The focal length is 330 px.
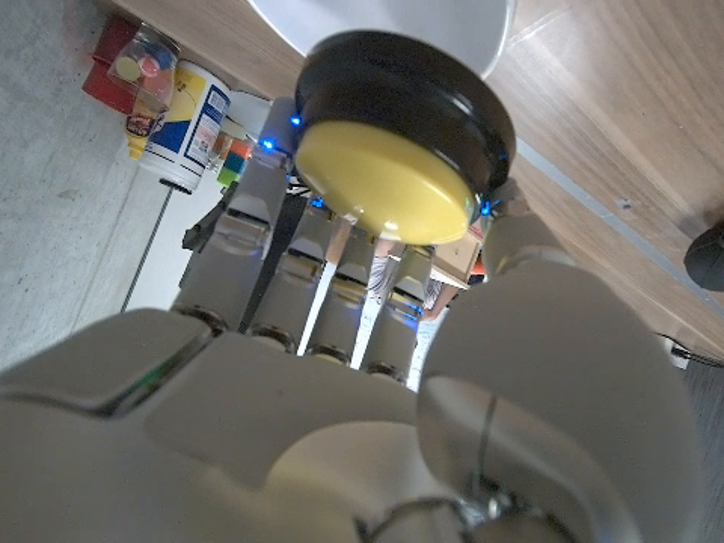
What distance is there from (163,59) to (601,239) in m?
0.76

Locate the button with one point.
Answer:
(386, 151)

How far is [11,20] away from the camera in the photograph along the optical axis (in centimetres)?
49.2

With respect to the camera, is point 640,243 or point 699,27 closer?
point 699,27

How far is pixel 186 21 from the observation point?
374 mm

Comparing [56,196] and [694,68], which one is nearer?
[694,68]

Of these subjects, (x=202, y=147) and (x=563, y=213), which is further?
(x=202, y=147)

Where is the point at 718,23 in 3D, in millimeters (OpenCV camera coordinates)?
(169, -109, 148)

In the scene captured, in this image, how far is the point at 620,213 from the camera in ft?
1.13

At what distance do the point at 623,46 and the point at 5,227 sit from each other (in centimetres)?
92.1

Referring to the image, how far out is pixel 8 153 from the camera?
0.59 m

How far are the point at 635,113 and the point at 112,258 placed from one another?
1.67 metres

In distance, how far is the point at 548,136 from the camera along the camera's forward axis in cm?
27.8

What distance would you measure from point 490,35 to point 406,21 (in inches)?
2.71

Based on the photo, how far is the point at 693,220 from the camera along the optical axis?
0.30 metres

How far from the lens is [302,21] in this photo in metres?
0.19

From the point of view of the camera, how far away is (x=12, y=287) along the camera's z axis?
2.510 feet

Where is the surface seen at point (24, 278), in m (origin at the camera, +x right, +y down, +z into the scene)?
(-0.743, 0.015, 0.802)
